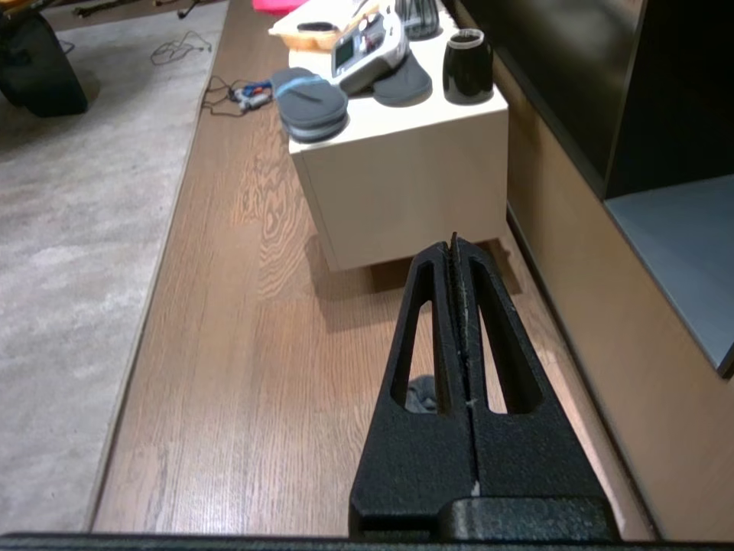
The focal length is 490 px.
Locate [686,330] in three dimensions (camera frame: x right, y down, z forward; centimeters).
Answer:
(34.8, 6.0, 50.6)

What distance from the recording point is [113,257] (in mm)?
1371

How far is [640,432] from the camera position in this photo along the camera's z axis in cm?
67.5

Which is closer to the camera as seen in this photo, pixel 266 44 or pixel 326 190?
pixel 326 190

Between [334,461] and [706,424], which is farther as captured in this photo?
[334,461]

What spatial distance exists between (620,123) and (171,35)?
248.0cm

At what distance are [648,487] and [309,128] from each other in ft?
2.517

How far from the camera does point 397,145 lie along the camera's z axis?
2.773 feet

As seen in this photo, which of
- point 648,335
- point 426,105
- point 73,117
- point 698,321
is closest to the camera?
point 698,321

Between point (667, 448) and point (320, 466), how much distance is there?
55.2 centimetres

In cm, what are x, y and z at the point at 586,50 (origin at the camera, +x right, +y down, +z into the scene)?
(31.6, -32.7, 68.2)

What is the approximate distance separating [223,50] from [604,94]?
2.011 metres

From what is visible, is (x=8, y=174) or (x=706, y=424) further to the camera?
(x=8, y=174)

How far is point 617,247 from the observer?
646 mm

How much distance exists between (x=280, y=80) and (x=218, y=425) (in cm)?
67.3

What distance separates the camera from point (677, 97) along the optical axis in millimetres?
565

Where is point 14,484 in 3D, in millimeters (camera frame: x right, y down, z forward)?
(-653, 388, 956)

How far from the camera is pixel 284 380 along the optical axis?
1006mm

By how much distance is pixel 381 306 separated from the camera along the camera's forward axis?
1.092 meters

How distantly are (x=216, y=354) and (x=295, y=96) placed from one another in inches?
22.19

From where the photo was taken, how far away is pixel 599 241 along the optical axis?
698 millimetres

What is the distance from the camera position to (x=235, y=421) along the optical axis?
3.167ft

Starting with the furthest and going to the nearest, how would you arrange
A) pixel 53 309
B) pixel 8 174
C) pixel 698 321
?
pixel 8 174, pixel 53 309, pixel 698 321
